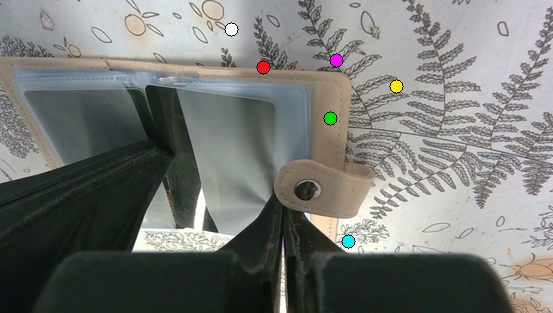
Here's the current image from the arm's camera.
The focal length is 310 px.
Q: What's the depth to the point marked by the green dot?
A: Roughly 11.8 cm from the viewpoint.
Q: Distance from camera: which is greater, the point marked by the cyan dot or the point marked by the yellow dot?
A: The point marked by the cyan dot, it's more distant.
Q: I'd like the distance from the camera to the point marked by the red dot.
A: It's about 11.7 cm away.
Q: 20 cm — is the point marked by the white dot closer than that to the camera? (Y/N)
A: Y.
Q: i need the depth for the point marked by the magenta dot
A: Somewhere near 10.9 cm.
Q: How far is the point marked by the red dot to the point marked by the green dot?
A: It's about 3.2 cm.
